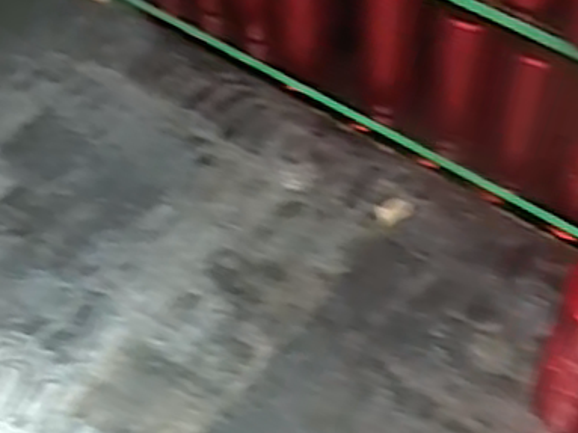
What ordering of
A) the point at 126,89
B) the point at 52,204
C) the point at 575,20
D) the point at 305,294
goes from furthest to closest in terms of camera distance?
the point at 126,89 → the point at 52,204 → the point at 305,294 → the point at 575,20

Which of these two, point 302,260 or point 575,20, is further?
point 302,260

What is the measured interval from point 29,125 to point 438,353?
0.559 m

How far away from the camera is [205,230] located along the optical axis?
100.0 cm

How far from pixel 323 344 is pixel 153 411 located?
175 millimetres

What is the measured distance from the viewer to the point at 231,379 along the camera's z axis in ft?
2.919

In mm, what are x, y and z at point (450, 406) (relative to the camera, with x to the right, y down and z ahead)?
(149, 176, 862)

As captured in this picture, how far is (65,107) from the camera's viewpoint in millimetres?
1137

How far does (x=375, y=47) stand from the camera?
1.056 m

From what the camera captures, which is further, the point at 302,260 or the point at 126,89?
the point at 126,89

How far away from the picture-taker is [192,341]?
0.916 m

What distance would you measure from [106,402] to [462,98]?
489 millimetres

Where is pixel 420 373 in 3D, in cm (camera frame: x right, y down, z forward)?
(12.4, 14.9, 88.6)

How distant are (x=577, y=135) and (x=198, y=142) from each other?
415mm

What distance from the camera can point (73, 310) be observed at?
0.953 m

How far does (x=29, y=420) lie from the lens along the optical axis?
0.877m

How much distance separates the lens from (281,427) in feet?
2.805

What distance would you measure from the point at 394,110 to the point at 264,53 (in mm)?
200

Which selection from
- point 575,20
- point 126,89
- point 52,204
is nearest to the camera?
point 575,20

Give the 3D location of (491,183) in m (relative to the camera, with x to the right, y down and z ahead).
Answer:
(0.231, -0.037, 1.085)

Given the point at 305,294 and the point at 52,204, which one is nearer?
the point at 305,294

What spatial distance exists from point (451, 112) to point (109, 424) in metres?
0.498

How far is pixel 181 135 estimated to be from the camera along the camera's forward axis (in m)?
1.095
